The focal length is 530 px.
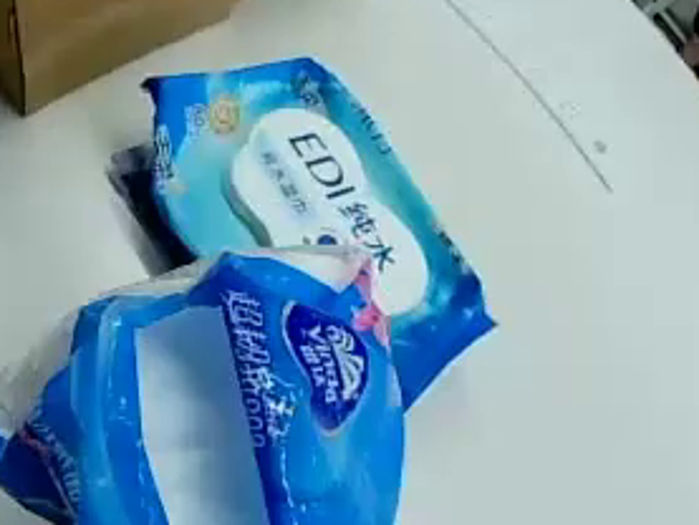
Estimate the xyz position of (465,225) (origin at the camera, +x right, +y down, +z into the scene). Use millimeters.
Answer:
(71, -22, 320)

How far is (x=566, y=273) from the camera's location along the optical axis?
34.4 centimetres

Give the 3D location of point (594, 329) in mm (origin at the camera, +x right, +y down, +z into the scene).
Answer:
(168, 42, 334)

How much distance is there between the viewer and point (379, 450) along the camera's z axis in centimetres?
8.5

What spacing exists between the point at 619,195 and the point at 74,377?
46.1 cm

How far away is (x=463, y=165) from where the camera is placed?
0.34 meters

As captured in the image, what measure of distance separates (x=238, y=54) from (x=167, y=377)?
277 millimetres

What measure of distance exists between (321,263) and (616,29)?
788mm

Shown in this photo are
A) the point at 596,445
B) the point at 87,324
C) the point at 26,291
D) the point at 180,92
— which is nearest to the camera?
the point at 87,324

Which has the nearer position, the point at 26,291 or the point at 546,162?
the point at 26,291

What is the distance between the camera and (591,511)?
0.27 m

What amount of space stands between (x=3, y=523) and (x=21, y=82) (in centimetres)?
19.9

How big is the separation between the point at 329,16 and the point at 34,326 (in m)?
0.30

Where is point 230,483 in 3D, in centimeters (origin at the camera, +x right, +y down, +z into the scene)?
(-1.6, 3.2, 7.1)

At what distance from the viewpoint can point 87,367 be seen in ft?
0.24

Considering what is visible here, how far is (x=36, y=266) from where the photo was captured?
0.660 feet

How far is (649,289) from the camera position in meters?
0.39

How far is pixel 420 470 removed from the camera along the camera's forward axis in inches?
9.30

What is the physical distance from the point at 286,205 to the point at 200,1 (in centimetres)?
15.1

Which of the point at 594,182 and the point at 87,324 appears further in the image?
the point at 594,182

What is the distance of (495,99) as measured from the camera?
40.3 cm

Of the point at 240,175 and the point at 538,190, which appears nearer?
the point at 240,175

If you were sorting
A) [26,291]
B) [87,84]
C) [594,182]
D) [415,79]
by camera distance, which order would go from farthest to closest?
[594,182]
[415,79]
[87,84]
[26,291]
